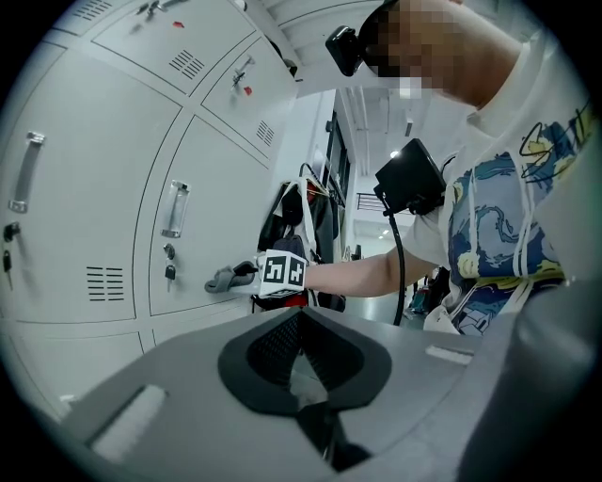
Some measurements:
> What is the distance between the camera and the point at column 274, row 188? Give it in millimeters.
1142 mm
> Tell me how far into the scene the point at column 245, row 148 sits, measured from the camera. Give it in millimeters.
335 mm
> Measure the straight-line distance from the point at column 298, row 203 to the point at column 219, row 155. Give it in millimeters.
715 mm
> I'd like the distance from the camera to the point at column 328, row 210. Give it in millimeters.
1253 mm
> Compare the depth of the point at column 319, row 111 and the point at column 298, row 203; which is closer to the camera?
The point at column 298, row 203
